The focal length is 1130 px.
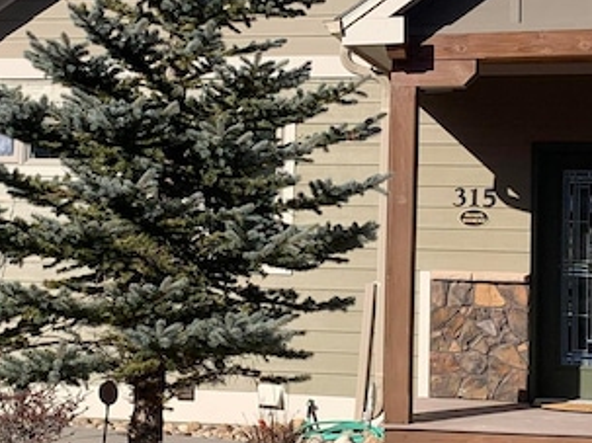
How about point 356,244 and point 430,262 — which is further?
point 430,262

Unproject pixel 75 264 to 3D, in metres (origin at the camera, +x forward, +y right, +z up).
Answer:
(4.61, -0.90, -0.18)

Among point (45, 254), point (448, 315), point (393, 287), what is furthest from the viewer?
point (448, 315)

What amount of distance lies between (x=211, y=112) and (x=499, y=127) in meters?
5.05

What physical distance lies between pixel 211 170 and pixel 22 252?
0.81m

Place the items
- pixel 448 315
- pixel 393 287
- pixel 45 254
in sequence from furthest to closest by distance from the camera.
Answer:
1. pixel 448 315
2. pixel 393 287
3. pixel 45 254

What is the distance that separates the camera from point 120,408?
9.32 meters

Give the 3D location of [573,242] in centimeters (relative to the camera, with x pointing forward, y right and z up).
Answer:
(923, 226, -17)

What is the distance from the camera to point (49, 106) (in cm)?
431

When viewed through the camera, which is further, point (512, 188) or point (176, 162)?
point (512, 188)

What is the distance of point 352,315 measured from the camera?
30.1ft

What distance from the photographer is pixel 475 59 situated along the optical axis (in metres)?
7.56

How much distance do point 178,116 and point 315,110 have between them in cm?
60

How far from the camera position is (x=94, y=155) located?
4.45 meters

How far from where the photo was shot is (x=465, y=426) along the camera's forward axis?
7659 millimetres

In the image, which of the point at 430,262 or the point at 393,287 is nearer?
the point at 393,287

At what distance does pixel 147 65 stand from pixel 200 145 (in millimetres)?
454

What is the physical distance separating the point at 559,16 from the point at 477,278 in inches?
94.4

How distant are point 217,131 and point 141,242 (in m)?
0.54

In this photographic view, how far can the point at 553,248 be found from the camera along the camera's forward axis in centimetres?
924

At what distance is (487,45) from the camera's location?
24.7 ft

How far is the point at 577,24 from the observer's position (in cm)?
743

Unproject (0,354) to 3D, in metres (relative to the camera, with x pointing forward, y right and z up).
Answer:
(4.44, -1.16, -0.52)
